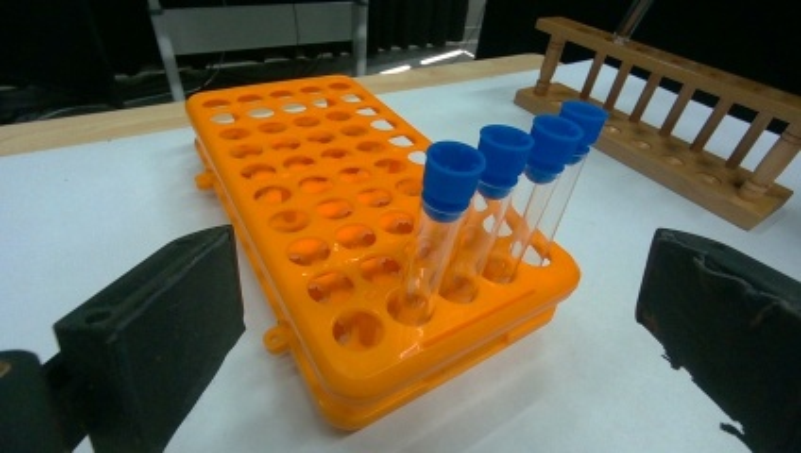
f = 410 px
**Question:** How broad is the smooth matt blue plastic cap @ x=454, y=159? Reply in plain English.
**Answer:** Around 1.4 centimetres across.

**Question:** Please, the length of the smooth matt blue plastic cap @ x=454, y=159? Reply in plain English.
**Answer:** Best guess, 2.3 centimetres.

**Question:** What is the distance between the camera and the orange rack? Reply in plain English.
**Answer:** 23.7 centimetres, roughly.

